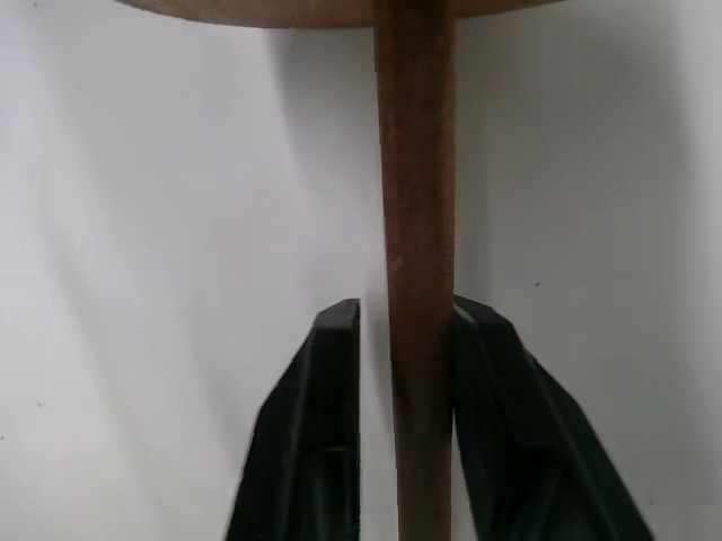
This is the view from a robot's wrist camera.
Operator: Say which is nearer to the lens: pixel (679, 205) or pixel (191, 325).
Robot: pixel (679, 205)
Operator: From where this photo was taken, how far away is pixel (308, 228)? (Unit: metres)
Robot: 0.118
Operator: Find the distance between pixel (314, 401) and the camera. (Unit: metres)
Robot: 0.066
